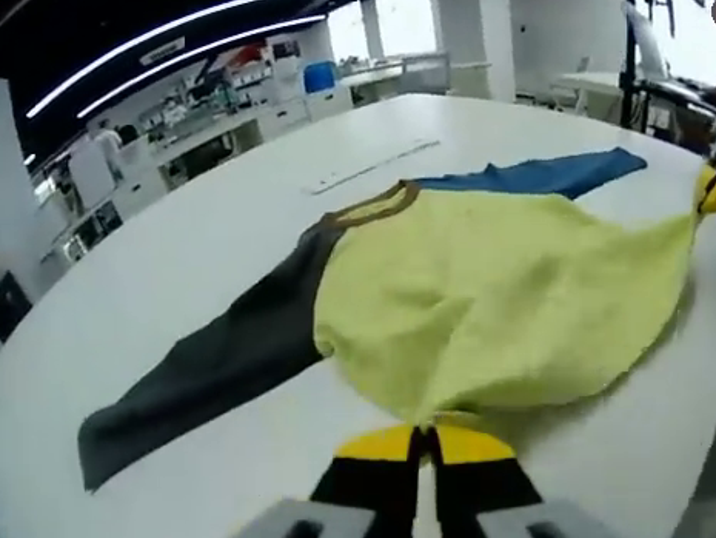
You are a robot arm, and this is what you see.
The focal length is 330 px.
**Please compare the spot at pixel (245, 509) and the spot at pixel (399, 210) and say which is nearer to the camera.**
the spot at pixel (245, 509)

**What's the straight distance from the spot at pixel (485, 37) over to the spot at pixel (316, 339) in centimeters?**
466.2 centimetres

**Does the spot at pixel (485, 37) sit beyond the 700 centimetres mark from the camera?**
no

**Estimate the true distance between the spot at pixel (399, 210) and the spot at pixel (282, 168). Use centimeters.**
40.3 centimetres

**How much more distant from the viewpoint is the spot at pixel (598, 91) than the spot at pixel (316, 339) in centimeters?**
125.9 centimetres

